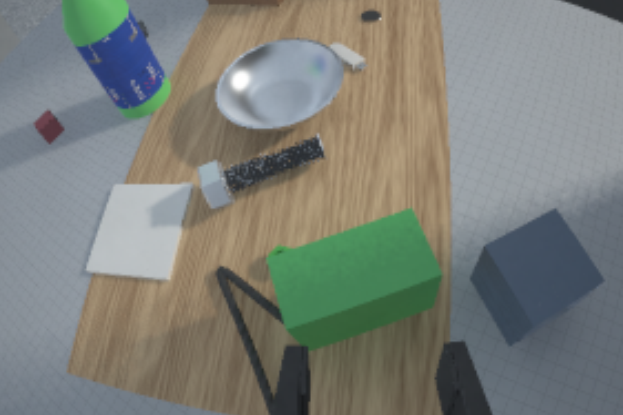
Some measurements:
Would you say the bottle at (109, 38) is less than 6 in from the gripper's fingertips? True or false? False
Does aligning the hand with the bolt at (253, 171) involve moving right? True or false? False
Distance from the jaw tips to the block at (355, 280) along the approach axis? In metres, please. 0.083 m
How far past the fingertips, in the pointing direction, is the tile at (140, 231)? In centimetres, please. 17.5 cm
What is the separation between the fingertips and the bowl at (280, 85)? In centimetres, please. 29.0 cm
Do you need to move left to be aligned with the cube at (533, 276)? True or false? False
